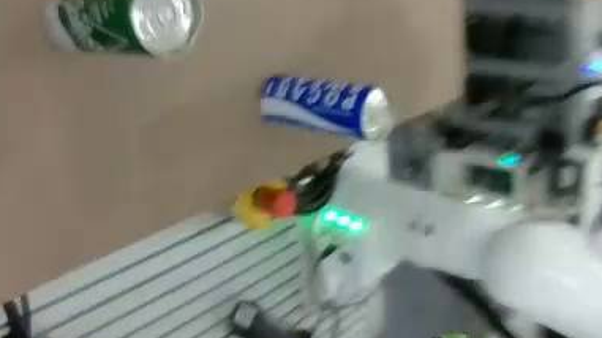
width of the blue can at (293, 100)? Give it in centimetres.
5
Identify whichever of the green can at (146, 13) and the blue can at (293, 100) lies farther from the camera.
blue can
